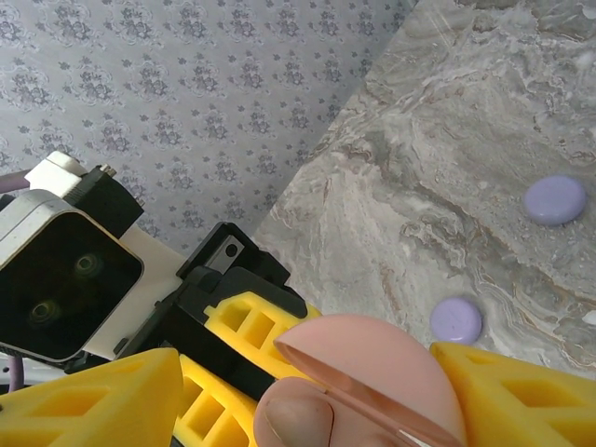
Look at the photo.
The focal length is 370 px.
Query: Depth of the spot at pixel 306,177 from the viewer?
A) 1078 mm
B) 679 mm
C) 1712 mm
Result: B) 679 mm
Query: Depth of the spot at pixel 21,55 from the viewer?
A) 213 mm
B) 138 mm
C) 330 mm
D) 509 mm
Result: D) 509 mm
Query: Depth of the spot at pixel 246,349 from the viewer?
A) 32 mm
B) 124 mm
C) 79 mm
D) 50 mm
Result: B) 124 mm
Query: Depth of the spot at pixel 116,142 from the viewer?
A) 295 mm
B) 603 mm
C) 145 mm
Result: B) 603 mm
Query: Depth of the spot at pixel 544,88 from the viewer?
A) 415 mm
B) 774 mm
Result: A) 415 mm
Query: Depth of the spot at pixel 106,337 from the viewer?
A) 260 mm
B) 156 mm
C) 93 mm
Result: B) 156 mm
